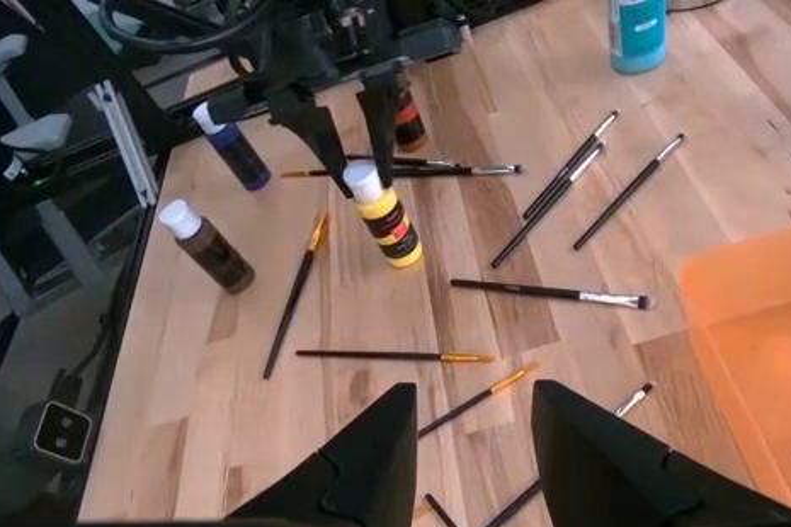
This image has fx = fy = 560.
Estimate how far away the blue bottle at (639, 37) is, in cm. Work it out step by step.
Real size ≈ 4.8 cm
Edges: (609, 37), (664, 37)
Size in pixels = 664 - 609 = 55 px
Depth = focal length · real size / size in pixels = 560 · 4.8 / 55 = 48.9 cm
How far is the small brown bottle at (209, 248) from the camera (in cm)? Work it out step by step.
Real size ≈ 10.1 cm
Edges: (166, 205), (247, 286)
Size in pixels = √((247 - 166)² + (286 - 205)²) = 115 px
Depth = focal length · real size / size in pixels = 560 · 10.1 / 115 = 49.2 cm
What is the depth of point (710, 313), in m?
0.351
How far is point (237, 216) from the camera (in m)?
0.595
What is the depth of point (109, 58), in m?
0.636
